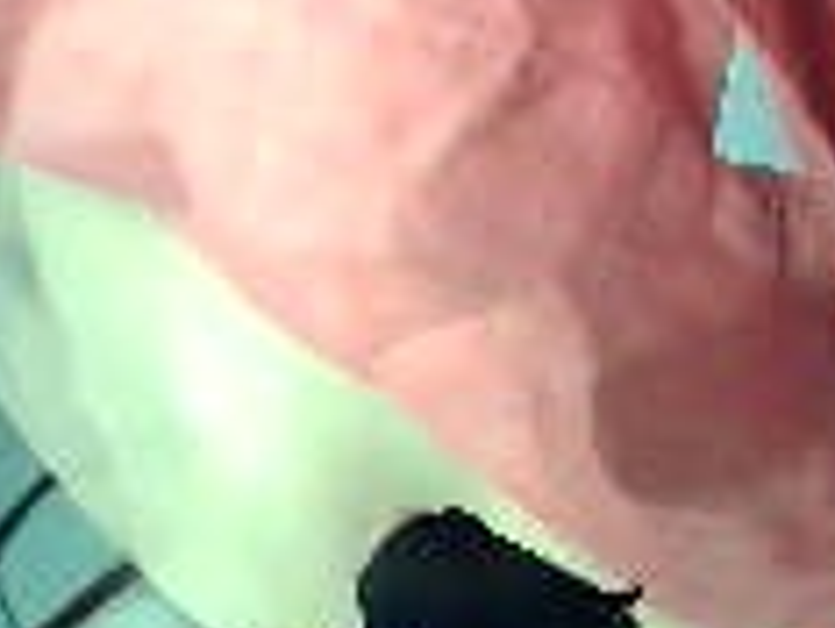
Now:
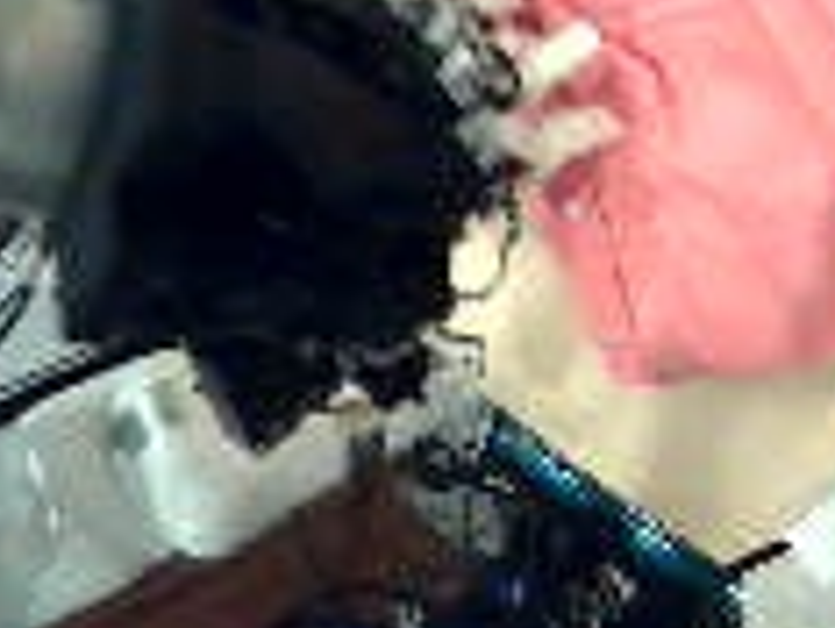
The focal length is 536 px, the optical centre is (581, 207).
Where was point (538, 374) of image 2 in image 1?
out of view
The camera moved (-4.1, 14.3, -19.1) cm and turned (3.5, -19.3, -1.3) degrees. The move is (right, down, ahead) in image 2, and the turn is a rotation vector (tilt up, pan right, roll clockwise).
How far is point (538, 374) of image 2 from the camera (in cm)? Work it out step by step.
Match in image 1: out of view, so can't triangulate
Depth by eye ≈ 42.3 cm
